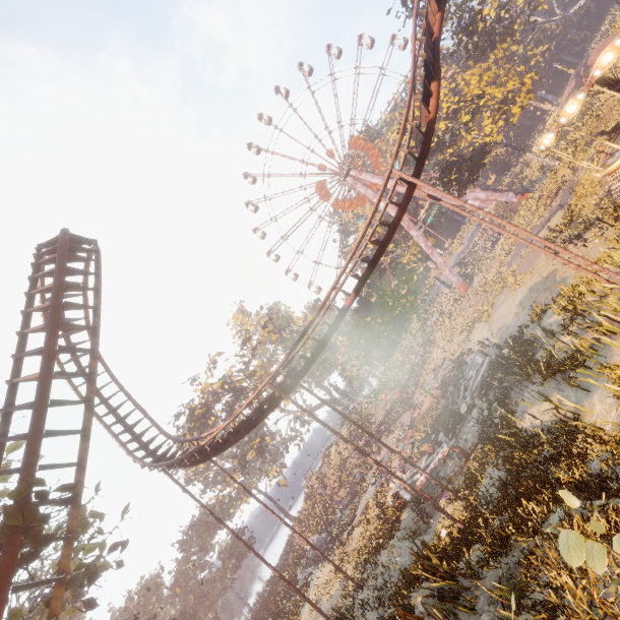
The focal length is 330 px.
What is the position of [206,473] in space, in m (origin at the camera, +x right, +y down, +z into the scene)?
(-21.81, 34.57, 68.51)

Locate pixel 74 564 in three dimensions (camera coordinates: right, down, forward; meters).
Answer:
(-8.36, 9.05, 11.47)

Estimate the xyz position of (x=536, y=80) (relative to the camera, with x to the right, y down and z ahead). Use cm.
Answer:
(5556, -5622, 8043)

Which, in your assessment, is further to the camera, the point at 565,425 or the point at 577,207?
the point at 577,207

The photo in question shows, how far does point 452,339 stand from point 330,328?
29.5m

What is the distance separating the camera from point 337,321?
49.3 ft

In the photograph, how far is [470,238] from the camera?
79674 millimetres

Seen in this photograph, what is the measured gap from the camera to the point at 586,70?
54.4 ft

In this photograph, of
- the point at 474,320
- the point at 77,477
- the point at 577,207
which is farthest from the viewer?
the point at 474,320

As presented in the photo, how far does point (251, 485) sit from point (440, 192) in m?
67.6

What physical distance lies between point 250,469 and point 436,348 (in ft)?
137

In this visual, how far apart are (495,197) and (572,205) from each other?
26.1m

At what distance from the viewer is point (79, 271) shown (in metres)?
12.7

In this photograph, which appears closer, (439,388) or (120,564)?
(120,564)

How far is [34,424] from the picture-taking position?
9.11 metres

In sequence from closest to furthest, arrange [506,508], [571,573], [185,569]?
[571,573] < [506,508] < [185,569]

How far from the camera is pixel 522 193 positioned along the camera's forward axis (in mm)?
45418

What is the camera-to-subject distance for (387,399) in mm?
51686

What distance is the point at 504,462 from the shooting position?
12738 millimetres

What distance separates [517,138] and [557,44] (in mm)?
36254

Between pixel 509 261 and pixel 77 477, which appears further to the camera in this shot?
pixel 509 261

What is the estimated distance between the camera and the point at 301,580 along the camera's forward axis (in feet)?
104

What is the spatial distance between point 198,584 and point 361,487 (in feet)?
153
